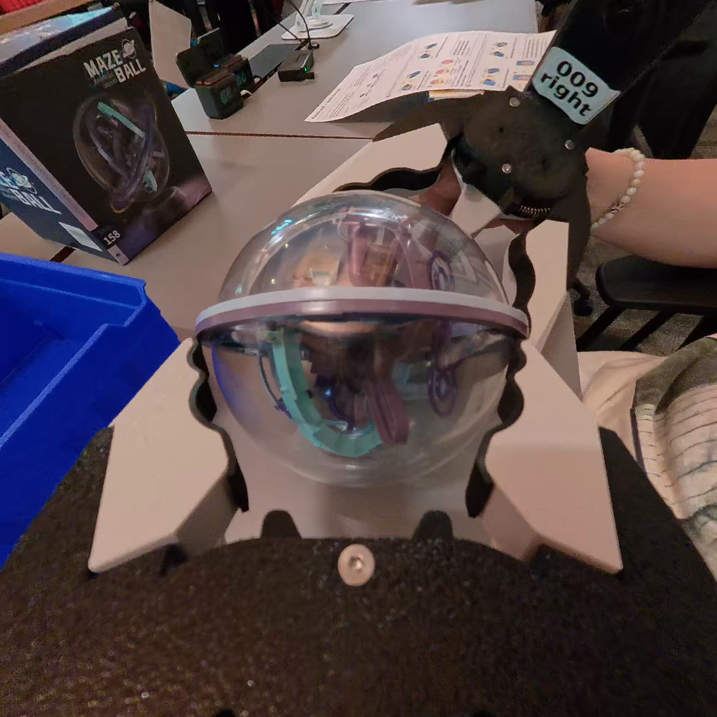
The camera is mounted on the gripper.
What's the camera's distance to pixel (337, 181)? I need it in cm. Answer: Around 16.3 centimetres
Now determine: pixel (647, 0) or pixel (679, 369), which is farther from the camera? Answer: Pixel (679, 369)
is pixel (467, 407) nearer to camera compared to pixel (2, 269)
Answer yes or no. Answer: Yes
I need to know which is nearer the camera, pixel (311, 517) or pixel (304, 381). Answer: Pixel (304, 381)
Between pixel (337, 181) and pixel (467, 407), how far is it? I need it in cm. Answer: Around 13.5 centimetres
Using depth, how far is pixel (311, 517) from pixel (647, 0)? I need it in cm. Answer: Around 28.9 centimetres
